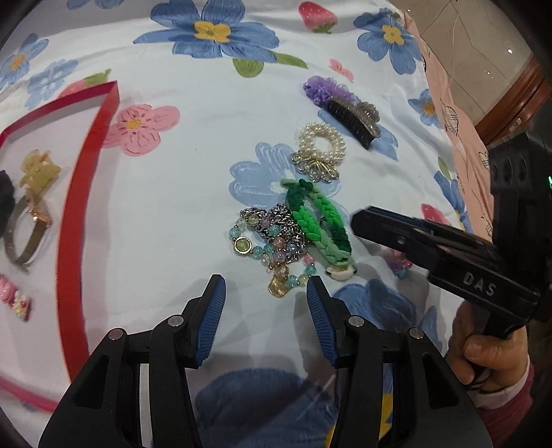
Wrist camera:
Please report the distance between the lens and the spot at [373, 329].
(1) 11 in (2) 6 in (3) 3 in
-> 3
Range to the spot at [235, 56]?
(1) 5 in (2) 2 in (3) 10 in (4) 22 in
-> 3
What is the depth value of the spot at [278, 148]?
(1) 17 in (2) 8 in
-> 2
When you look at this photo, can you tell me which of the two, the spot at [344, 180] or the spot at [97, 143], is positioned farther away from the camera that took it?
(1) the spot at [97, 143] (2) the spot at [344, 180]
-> 2
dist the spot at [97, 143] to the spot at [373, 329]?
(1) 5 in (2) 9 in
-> 2
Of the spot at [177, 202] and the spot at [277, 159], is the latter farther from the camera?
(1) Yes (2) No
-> 1
